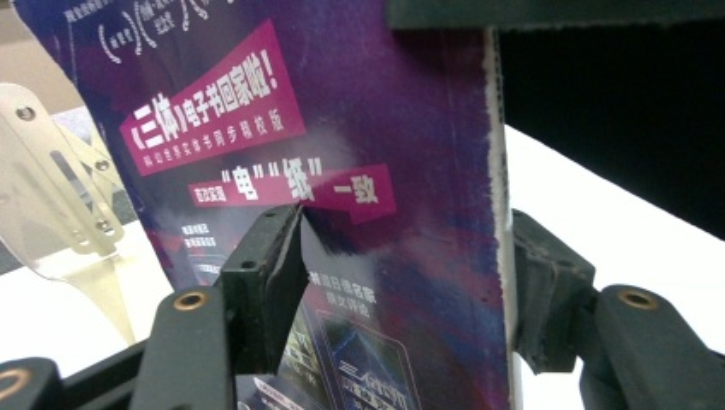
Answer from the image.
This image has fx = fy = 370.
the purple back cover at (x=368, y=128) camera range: 98 mm
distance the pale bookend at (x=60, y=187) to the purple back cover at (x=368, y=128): 313 mm
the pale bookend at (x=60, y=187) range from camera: 295 mm
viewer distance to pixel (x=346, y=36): 88 mm
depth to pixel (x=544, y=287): 74 mm
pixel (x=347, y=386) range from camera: 152 mm
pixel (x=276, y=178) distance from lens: 130 mm
